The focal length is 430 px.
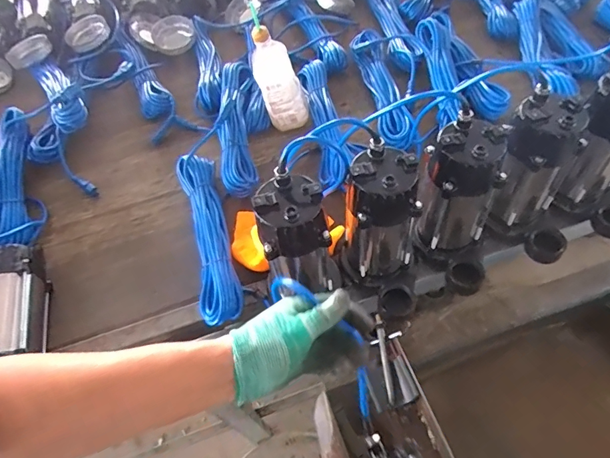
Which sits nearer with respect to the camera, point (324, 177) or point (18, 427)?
point (18, 427)

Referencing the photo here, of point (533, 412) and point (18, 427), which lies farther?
point (533, 412)

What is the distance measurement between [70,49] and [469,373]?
42.69 inches

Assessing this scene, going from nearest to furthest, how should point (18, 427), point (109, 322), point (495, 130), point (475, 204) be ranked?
point (18, 427)
point (495, 130)
point (475, 204)
point (109, 322)

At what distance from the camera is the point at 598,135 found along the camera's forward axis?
60.6 centimetres

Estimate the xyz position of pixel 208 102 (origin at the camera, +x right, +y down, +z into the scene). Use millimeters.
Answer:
(-207, -271, 911)

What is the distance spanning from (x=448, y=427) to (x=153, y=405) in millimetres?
557

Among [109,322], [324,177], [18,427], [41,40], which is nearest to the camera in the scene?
[18,427]

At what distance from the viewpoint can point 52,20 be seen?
1.070 meters

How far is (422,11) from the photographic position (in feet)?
3.350

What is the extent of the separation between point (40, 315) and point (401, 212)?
0.624 m

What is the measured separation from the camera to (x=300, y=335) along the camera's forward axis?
0.399 metres

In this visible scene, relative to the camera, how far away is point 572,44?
3.042 ft

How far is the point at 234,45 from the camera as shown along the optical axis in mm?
1098

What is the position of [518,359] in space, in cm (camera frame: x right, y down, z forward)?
(37.3, 22.8, 74.4)

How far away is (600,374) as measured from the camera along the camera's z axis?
699 mm

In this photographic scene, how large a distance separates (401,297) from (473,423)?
10.58 inches

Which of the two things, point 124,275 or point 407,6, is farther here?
point 407,6

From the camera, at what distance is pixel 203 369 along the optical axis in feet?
1.247

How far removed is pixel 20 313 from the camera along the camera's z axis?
0.693m

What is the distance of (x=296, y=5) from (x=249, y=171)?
53.9cm

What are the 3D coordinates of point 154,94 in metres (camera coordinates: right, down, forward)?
(-0.326, -0.291, 0.920)

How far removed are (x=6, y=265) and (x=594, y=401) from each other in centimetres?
95.7
